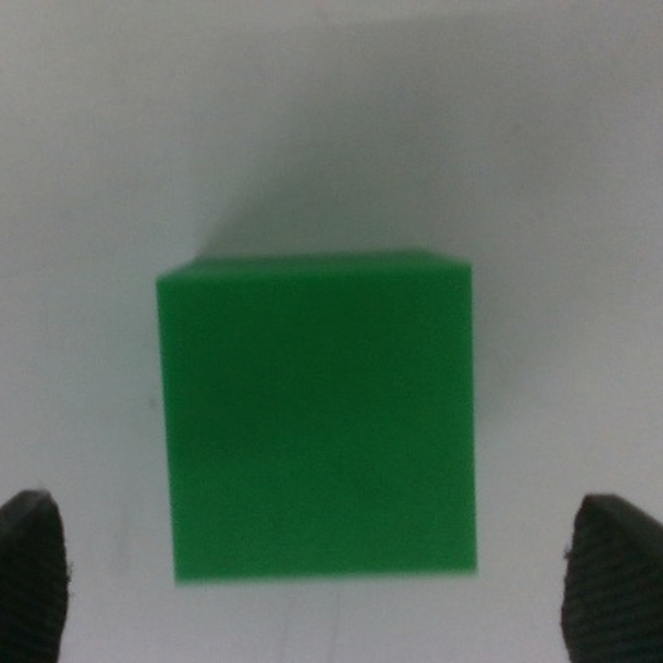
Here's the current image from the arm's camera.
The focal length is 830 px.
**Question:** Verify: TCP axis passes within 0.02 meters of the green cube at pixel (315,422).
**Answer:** Yes

